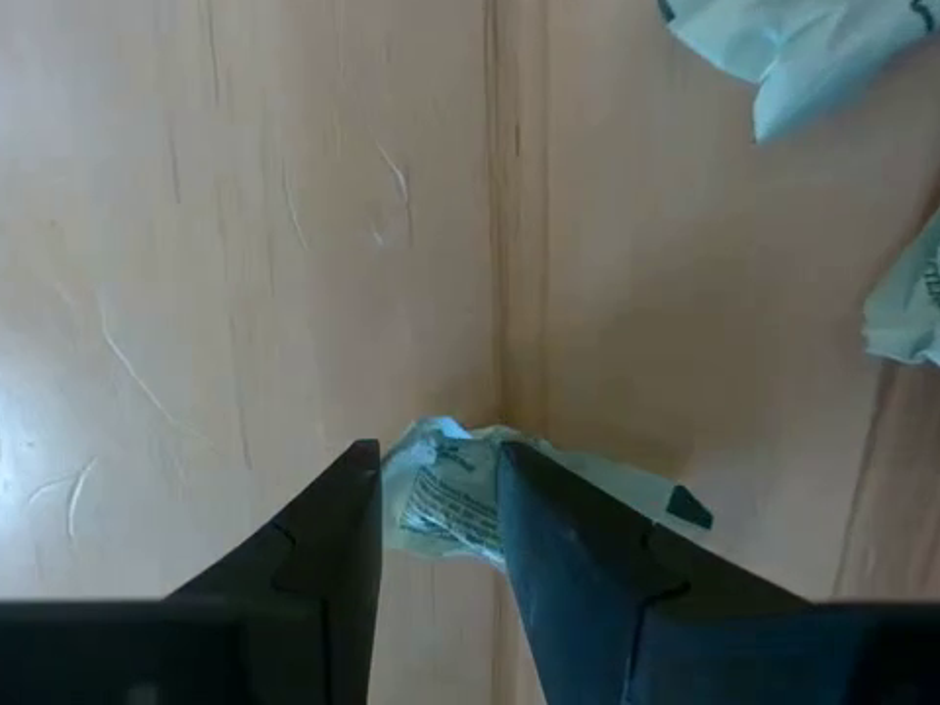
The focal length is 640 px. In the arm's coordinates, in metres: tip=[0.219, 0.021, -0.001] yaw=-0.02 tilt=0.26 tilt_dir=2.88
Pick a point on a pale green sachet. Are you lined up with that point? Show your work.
Pale green sachet: at (935, 310)
Going straight down, the gripper lands at: (444, 468)
Gap right in the image ≈ 0.064 m
Gap up in the image ≈ 0.032 m
Image right, in the arm's axes = (cos(yaw), sin(yaw)) = (cos(-0.02), sin(-0.02)) = (1.000, -0.020)
Image up, in the arm's axes = (-sin(yaw), cos(yaw)) = (0.020, 1.000)
Move = gap right × image right + gap up × image up = 0.064 × (1.000, -0.020) + 0.032 × (0.020, 1.000) = (0.065, 0.031) m
Target = tip + move = (0.219, 0.021) + (0.065, 0.031) = (0.284, 0.052) m
Length of the move = √(0.065² + 0.031²) = 0.072 m
Lined up (within 0.02 m)? 0.072 ≥ 0.02, so no
